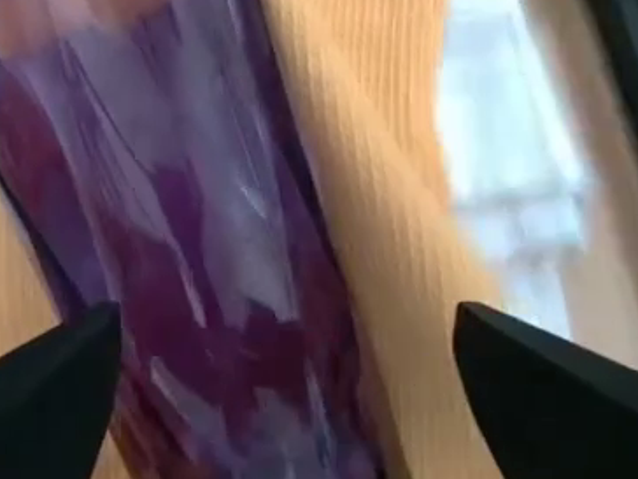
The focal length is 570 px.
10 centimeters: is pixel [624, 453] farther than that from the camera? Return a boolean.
False
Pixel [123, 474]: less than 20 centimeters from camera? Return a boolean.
True
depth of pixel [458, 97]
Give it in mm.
203 millimeters.
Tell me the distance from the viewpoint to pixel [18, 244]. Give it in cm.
15.6 centimeters.
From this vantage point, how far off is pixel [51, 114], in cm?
10.6 centimeters.
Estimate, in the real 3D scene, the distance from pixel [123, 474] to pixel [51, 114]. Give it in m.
0.093 meters.
